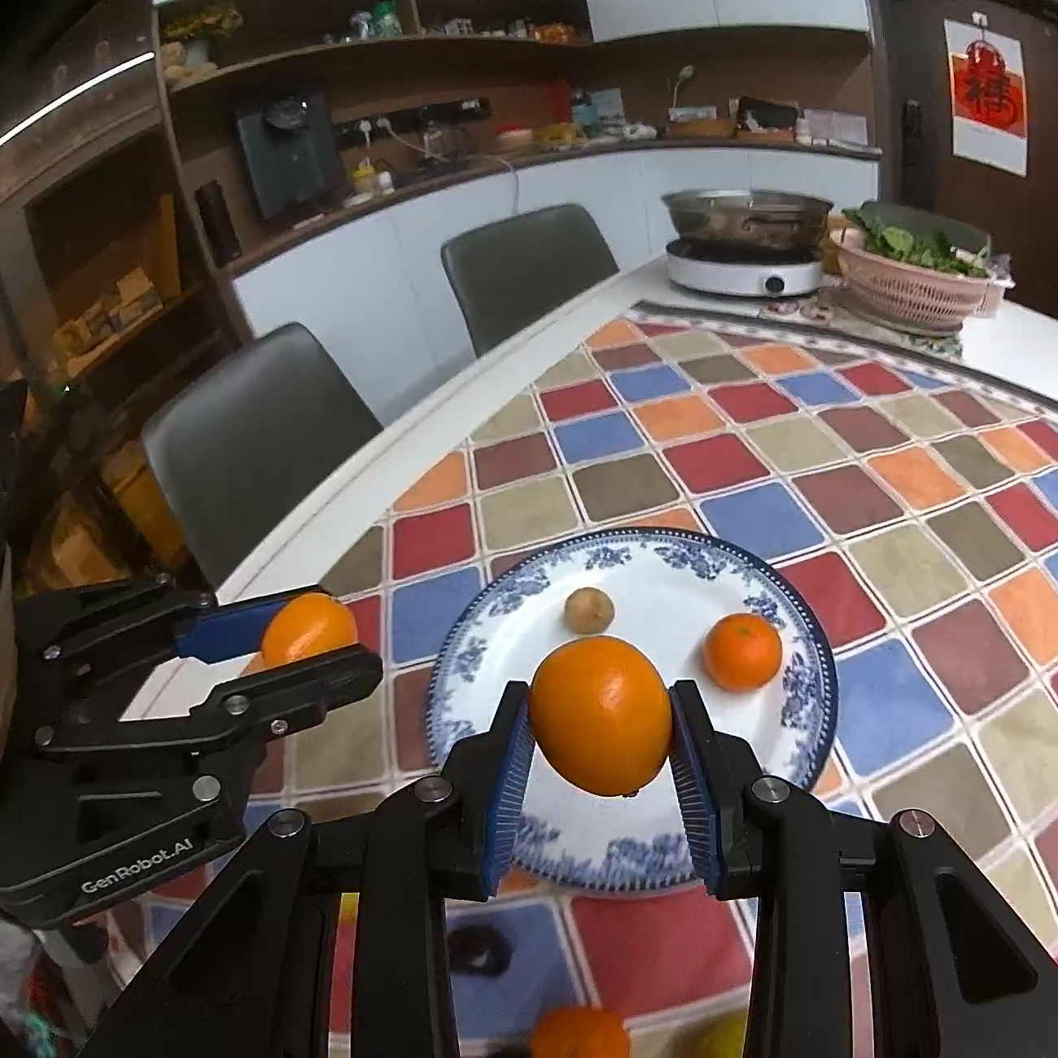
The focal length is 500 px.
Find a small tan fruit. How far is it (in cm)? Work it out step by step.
Pixel: (590, 611)
Edges: (564, 611), (614, 611)
Size in the image = 614 - 564 = 50 px
Physical size ~ 2.8 cm
Depth = focal length * physical size / size in the image = 500 * 2.8 / 50 = 28.0 cm
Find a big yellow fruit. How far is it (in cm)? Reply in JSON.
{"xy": [599, 703], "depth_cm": 10.5}
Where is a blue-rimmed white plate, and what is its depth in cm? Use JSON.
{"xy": [671, 582], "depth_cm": 30.4}
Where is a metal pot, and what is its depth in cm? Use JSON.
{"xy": [739, 222], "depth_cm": 54.4}
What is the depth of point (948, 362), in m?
0.480
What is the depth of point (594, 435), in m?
0.438
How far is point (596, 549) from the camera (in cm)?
32.4
